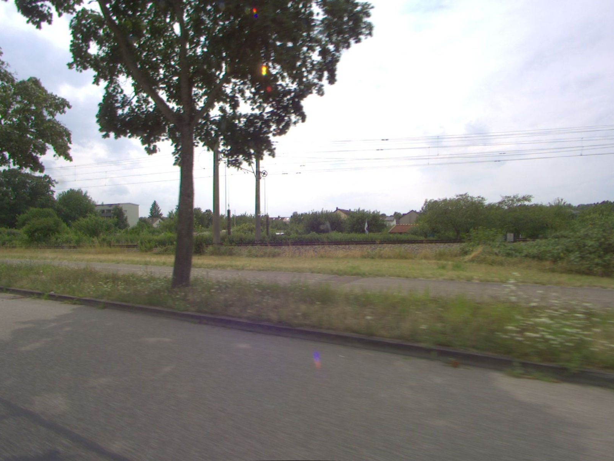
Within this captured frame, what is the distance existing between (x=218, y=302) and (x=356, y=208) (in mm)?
44188

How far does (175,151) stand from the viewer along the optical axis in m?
10.8

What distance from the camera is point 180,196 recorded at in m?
9.09

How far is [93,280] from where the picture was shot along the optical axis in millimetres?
11280

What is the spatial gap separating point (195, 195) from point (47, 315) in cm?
399

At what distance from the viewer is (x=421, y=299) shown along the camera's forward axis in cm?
744

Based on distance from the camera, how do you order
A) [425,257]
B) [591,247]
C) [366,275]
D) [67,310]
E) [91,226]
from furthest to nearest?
1. [91,226]
2. [425,257]
3. [591,247]
4. [366,275]
5. [67,310]

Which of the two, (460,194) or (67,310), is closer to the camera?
(67,310)

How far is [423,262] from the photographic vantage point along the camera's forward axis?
63.6 ft

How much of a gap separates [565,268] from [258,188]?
914 inches

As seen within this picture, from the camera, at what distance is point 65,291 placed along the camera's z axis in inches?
379

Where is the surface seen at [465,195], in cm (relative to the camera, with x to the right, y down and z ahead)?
(1718, -361, 4161)

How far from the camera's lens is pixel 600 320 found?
17.9 feet

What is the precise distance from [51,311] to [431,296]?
25.6 feet

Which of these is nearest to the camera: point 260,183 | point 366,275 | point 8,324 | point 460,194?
point 8,324

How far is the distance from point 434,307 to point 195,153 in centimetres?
634

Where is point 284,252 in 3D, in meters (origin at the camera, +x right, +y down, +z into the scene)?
(-1.42, 1.33, 23.19)

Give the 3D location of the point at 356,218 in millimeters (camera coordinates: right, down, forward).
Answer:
(6184, -1452, 47979)

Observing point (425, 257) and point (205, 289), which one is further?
point (425, 257)

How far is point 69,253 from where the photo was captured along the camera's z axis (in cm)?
2556

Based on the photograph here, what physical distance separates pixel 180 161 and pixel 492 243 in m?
15.9

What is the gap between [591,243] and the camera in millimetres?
15548
